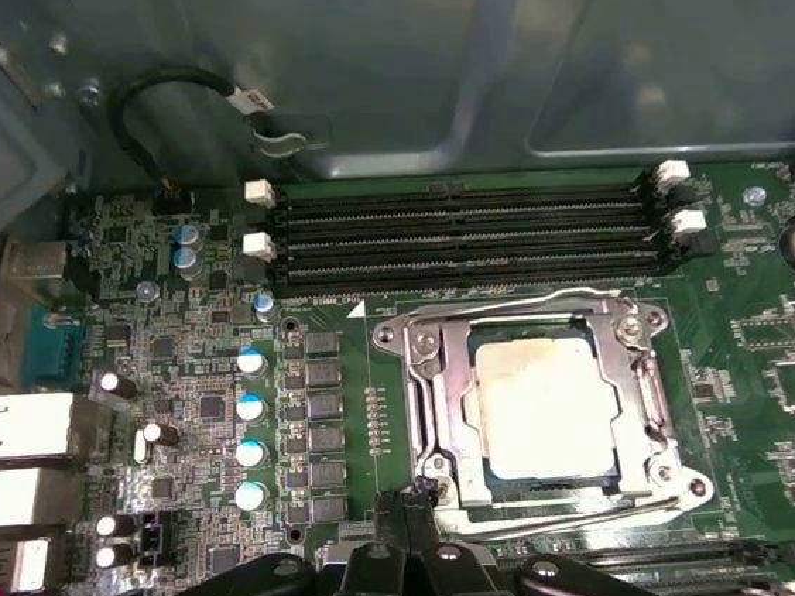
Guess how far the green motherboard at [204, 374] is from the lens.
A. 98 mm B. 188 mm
B
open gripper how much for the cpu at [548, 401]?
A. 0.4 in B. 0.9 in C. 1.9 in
C
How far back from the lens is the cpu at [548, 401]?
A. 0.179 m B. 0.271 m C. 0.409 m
A
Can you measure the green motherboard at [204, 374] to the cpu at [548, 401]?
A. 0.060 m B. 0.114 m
B
